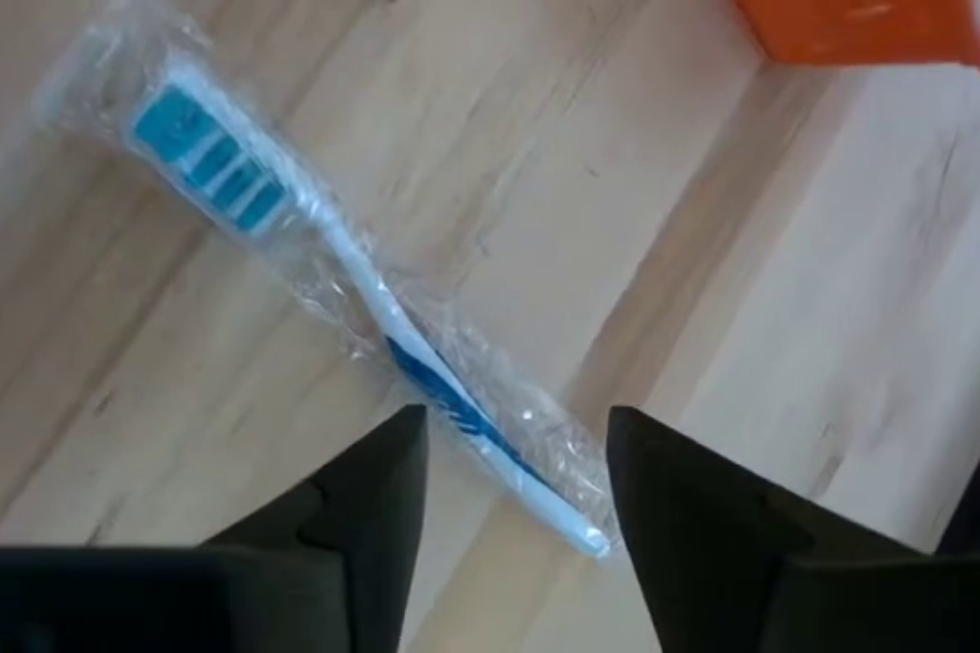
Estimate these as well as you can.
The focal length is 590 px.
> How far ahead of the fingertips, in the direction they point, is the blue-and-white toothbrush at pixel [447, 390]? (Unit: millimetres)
about 35 mm
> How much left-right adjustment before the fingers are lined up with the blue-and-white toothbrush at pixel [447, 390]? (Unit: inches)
left by 0.6 in
